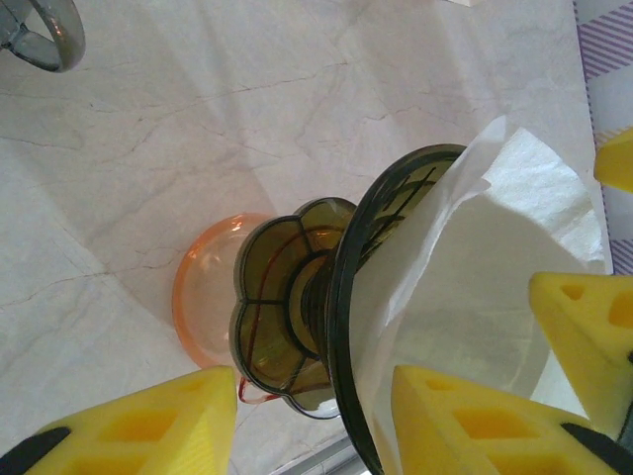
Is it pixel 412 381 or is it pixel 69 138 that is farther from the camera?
pixel 69 138

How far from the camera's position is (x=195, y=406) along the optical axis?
6.9 cm

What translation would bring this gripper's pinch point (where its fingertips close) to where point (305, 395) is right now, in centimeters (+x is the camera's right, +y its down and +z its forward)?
(-0.3, 3.1, 7.2)

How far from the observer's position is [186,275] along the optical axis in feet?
0.749

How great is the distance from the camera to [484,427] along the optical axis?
0.070 meters

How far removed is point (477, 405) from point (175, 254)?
0.193 metres

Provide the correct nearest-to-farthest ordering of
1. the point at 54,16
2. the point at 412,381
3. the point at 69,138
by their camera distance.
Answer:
the point at 412,381, the point at 54,16, the point at 69,138

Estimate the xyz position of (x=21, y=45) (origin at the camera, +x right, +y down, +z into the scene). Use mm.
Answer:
(-130, -87, 173)

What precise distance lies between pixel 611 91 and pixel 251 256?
2.320 feet

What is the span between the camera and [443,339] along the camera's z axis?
0.146 metres

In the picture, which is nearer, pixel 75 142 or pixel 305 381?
pixel 305 381

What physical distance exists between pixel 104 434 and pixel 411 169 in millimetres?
91

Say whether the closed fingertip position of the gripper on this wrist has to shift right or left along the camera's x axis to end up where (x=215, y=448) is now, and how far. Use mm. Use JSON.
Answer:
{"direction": "left", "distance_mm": 19}

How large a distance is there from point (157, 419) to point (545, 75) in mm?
610

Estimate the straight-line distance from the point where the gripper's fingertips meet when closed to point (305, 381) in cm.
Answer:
7.7

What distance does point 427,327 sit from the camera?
14.3cm

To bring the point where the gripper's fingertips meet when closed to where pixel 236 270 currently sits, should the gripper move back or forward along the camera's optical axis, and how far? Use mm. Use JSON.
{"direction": "forward", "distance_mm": 63}

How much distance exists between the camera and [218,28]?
25.3 cm

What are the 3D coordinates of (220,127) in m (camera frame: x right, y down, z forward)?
(-0.058, -0.072, 0.249)

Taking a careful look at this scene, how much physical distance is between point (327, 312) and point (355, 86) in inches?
10.54

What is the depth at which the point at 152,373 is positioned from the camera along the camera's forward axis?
21.6cm

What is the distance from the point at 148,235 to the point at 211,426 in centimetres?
17.1

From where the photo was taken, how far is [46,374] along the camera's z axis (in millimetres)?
189

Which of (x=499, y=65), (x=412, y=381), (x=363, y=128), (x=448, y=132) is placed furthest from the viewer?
(x=499, y=65)

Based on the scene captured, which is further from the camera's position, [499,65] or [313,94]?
[499,65]

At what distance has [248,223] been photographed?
0.832ft

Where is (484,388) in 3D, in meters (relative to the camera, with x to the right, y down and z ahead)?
(0.034, 0.029, 0.076)
